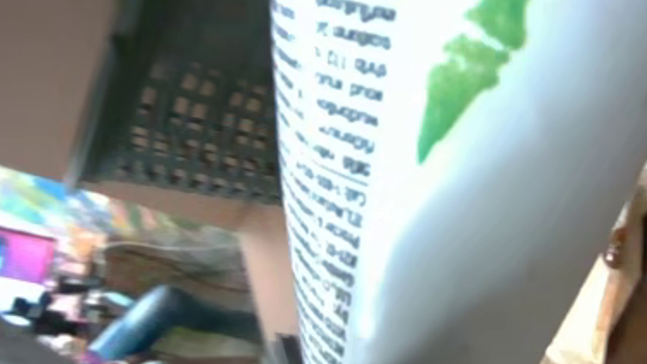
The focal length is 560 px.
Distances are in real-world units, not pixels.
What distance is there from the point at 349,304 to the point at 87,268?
2.541 m

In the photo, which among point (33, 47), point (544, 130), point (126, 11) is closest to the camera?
point (544, 130)

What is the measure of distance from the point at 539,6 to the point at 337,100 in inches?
0.77

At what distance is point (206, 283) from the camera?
2.580m

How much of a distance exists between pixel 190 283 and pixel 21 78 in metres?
1.898

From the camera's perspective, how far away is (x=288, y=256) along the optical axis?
74.8 cm

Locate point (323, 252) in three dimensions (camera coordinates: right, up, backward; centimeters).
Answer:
(0.0, -0.7, -5.9)

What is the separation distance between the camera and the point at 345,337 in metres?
0.057

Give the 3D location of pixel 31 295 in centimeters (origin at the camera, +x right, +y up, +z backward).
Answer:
(-107.7, -42.7, -217.6)

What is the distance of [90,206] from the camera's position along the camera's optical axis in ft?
8.600

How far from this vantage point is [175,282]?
98.64 inches

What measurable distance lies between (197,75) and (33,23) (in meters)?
0.316

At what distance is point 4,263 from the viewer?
7.452 feet

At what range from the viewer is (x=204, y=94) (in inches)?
21.46

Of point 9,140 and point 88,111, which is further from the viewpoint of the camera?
point 9,140

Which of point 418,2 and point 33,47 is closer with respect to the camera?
point 418,2

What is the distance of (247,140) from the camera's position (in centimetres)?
59.3

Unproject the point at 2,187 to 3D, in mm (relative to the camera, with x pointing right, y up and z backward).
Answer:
(-1313, -26, -2442)

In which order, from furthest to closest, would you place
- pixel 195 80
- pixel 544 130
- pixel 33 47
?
pixel 33 47 > pixel 195 80 > pixel 544 130

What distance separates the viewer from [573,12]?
41 mm

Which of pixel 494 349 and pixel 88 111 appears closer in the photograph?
pixel 494 349

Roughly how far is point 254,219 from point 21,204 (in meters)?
1.929

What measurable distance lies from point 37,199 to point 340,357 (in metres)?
2.725
